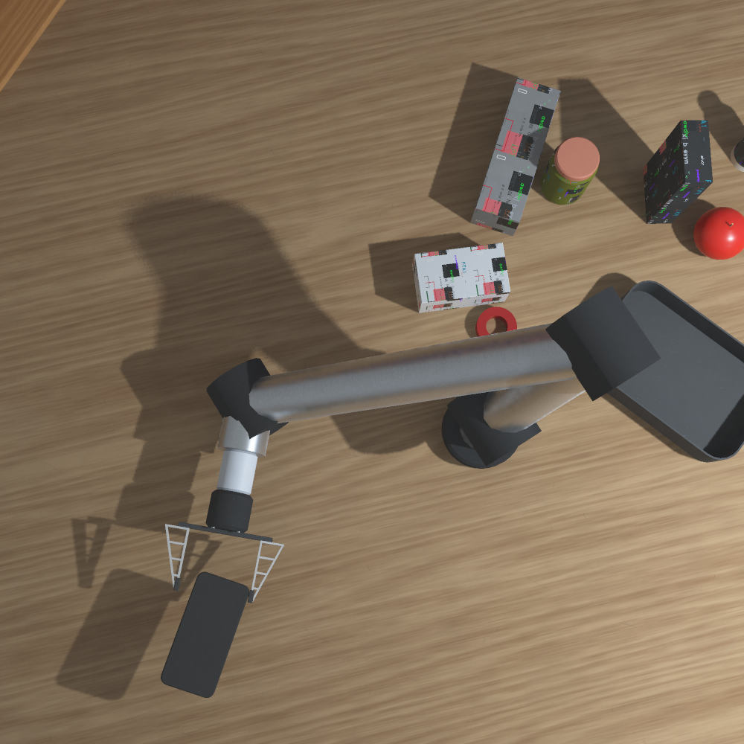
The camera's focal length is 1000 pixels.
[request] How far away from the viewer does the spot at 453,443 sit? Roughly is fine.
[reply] 1.4 m.
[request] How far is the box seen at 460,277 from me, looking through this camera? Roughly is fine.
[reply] 1.4 m.
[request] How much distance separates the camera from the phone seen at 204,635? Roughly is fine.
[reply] 1.3 m.
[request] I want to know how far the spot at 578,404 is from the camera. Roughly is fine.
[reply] 1.5 m.
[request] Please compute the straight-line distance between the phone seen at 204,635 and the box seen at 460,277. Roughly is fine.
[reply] 0.6 m.
